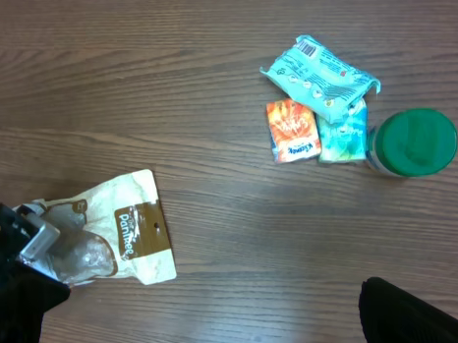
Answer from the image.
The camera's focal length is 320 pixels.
<question>Does the white barcode label lie left or right of the jaws?</question>
<answer>Right</answer>
<question>Are the gripper fingertips closer than 70 centimetres to the orange packet at pixel (291, 116)?</question>
<answer>Yep</answer>
<question>Which direction along the image's vertical axis must the gripper shift to point at the white barcode label?</question>
<answer>Up</answer>
<question>Which way should you move, and how far in each direction, so you point directly at the teal packet at pixel (319, 80)? Don't use digits.</question>
<answer>Twelve centimetres right, two centimetres up</answer>
<question>How far is the white barcode label from where the picture was taken? Don't use digits.</question>
<answer>Thirty-eight centimetres</answer>
<question>If the gripper moves 70 centimetres in the direction it points, is it still short of the teal packet at pixel (319, 80), or not?</question>
<answer>Nope</answer>
